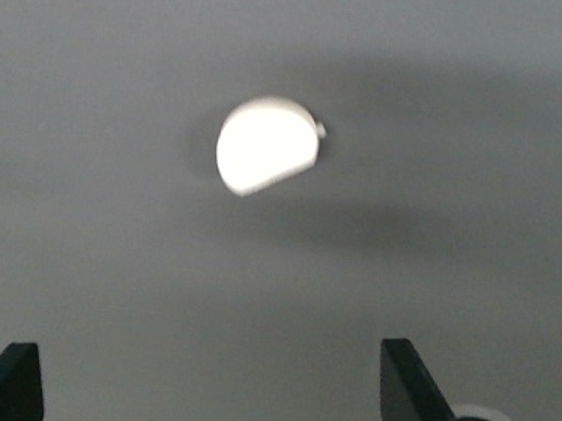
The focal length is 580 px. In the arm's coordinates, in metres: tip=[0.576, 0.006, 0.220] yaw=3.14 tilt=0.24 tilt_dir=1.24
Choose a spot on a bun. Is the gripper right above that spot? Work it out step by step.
Bun: at (266, 146)
Spot straight below the gripper: (258, 156)
Error right in the image ≈ 0.005 m
Error up in the image ≈ 0.006 m
Image right, in the arm's axes = (cos(yaw), sin(yaw)) = (cos(3.14), sin(3.14)) = (-1.000, 0.002)
Image up, in the arm's axes = (-sin(yaw), cos(yaw)) = (-0.002, -1.000)
Move = error right × image right + error up × image up = 0.005 × (-1.000, 0.002) + 0.006 × (-0.002, -1.000) = (-0.005, -0.006) m
Goal = tip + move = (0.576, 0.006) + (-0.005, -0.006) = (0.571, 0.000) m
Length of the move = √((-0.005)² + (-0.006)²) = 0.008 m
Lined up (within 0.02 m)? 0.008 < 0.02, so yes
